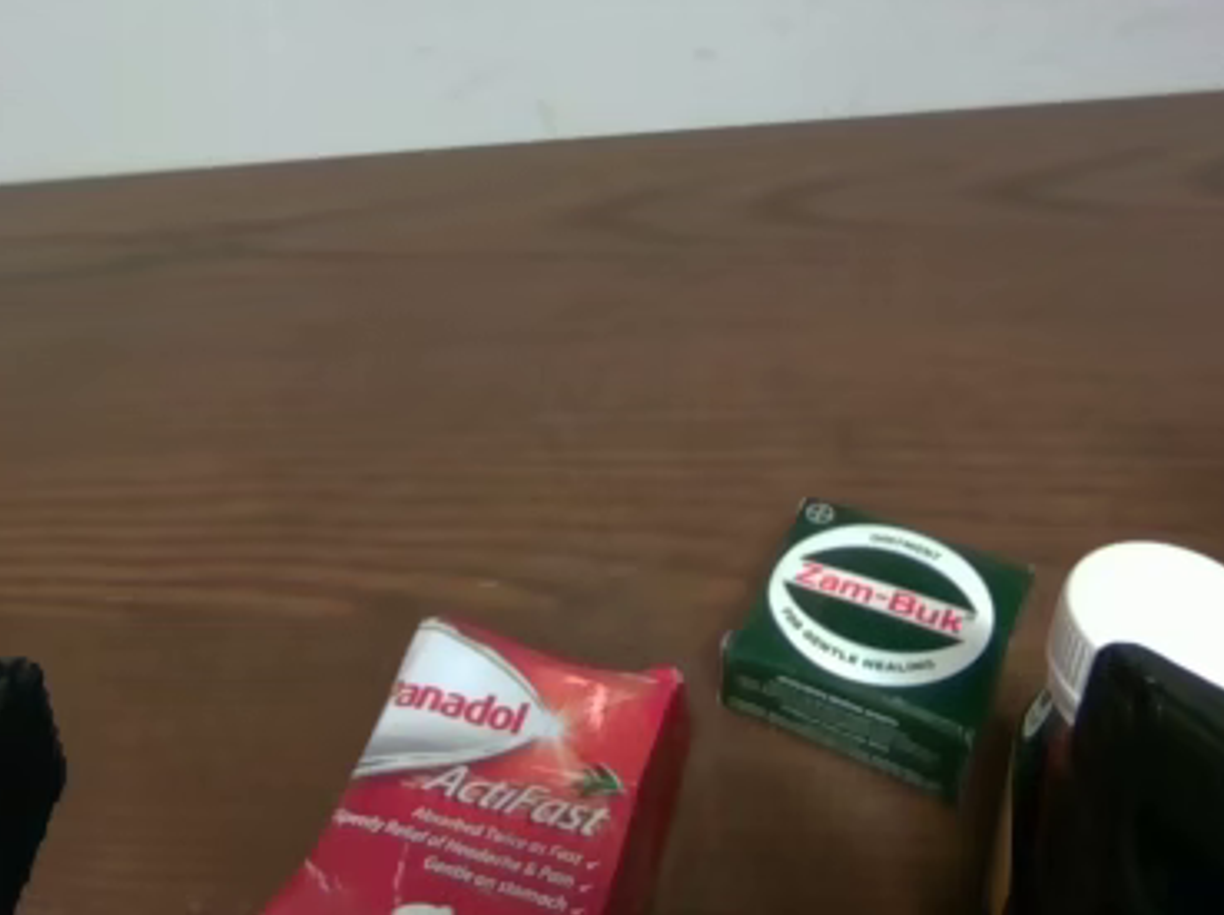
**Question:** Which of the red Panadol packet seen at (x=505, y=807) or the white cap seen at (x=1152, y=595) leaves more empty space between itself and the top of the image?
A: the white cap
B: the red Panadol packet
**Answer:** B

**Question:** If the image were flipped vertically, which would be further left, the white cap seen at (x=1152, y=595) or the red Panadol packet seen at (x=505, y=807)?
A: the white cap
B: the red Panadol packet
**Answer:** B

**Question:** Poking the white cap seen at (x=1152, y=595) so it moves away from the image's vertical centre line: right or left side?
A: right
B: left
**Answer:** B

